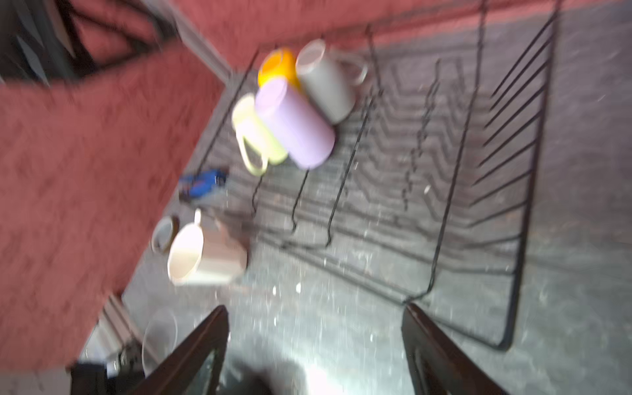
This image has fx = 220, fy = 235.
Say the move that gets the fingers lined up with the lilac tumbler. 1.5 centimeters to the left / 1.9 centimeters up
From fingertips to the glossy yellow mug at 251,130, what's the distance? 33.7 centimeters
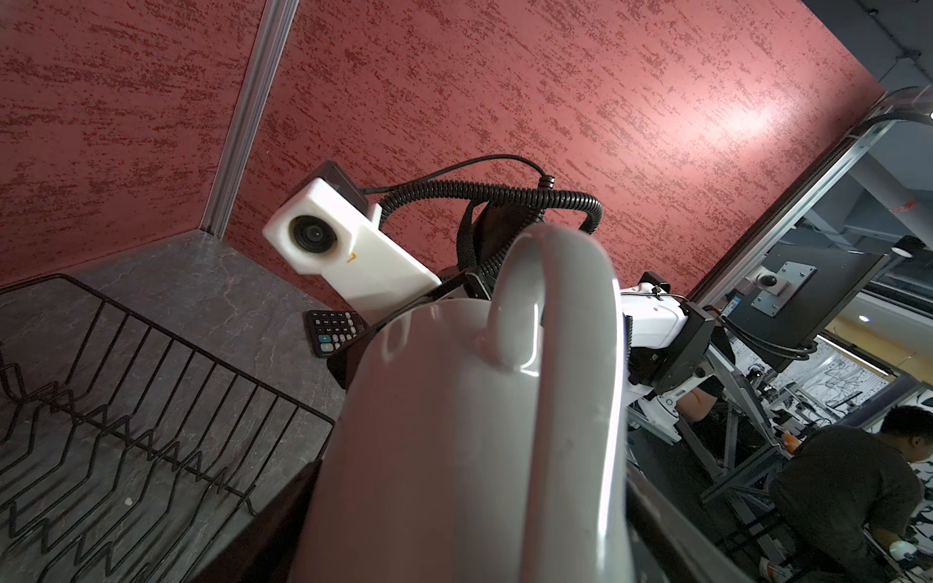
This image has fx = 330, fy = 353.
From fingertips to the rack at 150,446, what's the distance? 43.4 centimeters
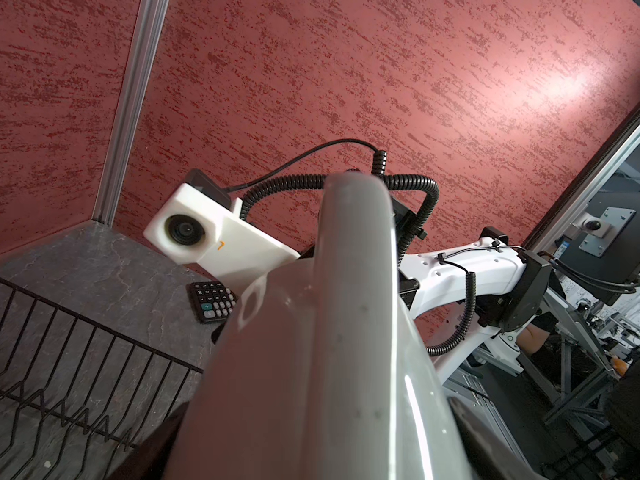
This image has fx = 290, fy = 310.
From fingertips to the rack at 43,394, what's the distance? 44.9 centimeters
